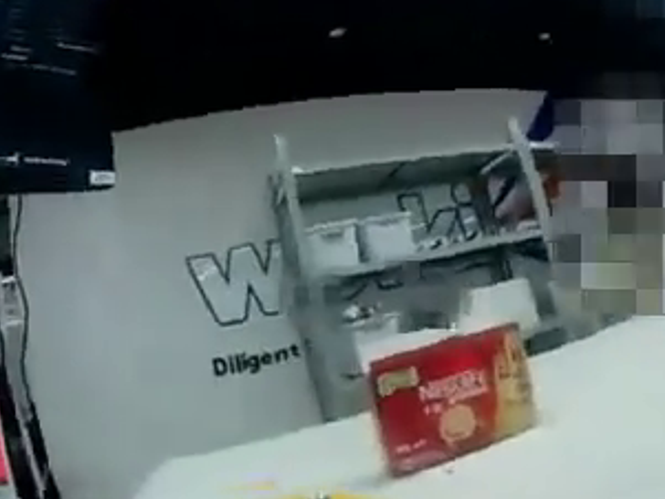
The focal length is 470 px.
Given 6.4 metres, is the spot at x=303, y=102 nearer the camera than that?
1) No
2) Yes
2

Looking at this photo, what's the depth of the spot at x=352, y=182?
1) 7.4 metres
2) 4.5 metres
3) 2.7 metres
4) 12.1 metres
3

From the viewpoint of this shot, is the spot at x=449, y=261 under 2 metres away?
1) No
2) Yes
1

